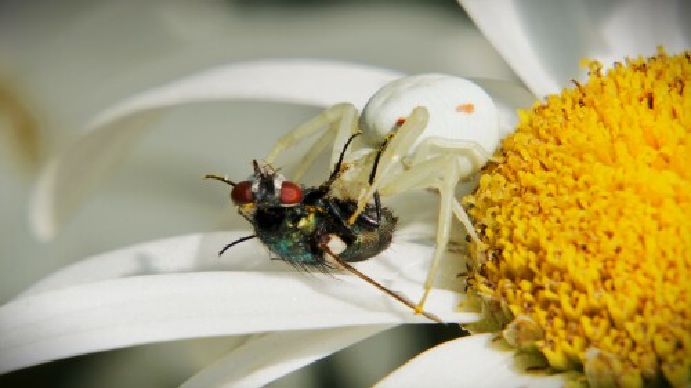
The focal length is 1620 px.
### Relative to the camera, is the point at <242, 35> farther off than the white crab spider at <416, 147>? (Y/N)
Y.

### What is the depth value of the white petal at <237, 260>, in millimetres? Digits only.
78

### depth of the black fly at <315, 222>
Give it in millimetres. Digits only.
69

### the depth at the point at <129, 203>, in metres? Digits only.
0.098

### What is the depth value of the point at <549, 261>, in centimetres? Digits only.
6.9

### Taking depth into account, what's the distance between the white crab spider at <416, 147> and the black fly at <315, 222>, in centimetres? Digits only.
0.8

